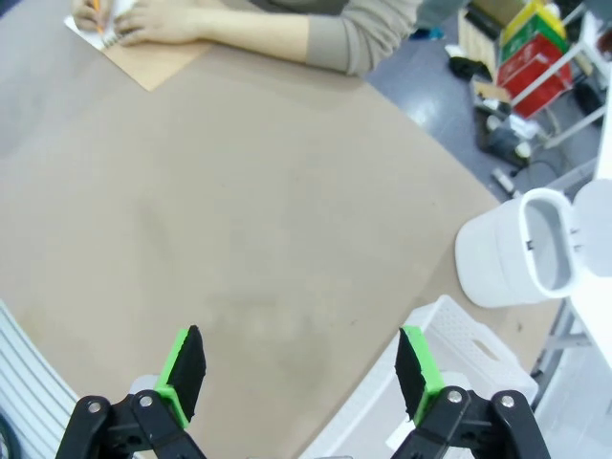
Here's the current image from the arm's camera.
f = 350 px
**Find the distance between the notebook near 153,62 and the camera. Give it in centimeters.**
I'd say 44.0 centimeters.

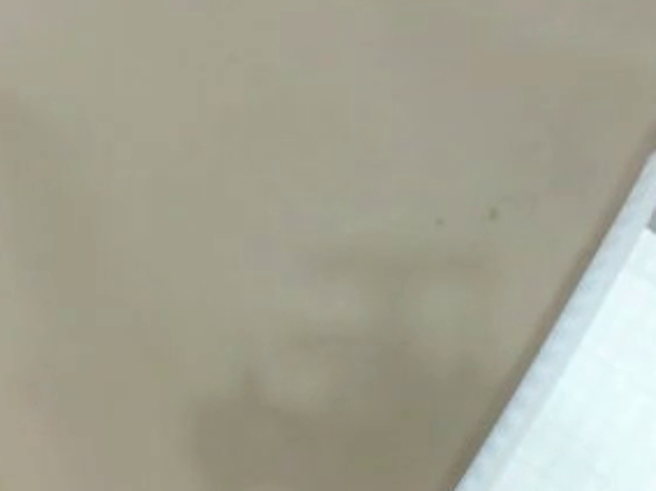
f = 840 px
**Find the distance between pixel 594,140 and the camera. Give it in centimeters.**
I'd say 39.9 centimeters.

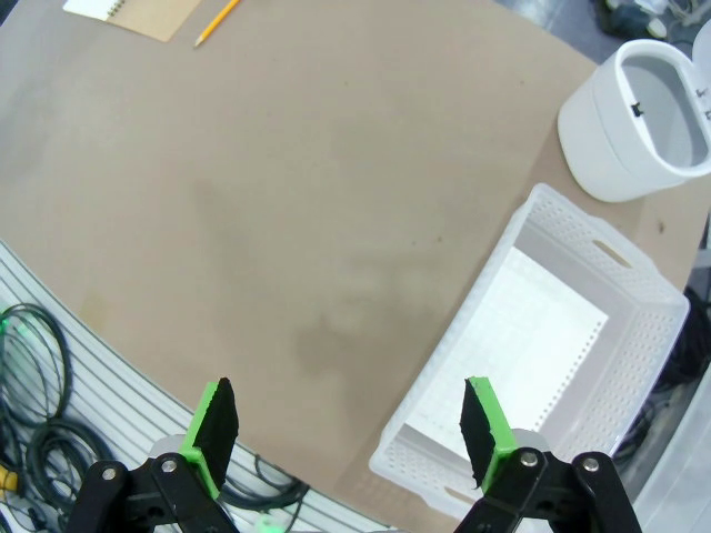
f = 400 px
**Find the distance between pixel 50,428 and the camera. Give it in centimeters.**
I'd say 53.3 centimeters.

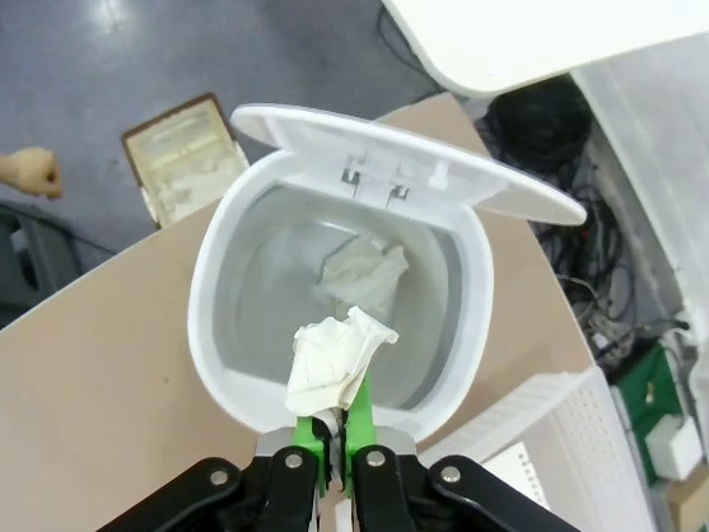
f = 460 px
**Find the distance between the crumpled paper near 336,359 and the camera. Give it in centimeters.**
I'd say 12.5 centimeters.

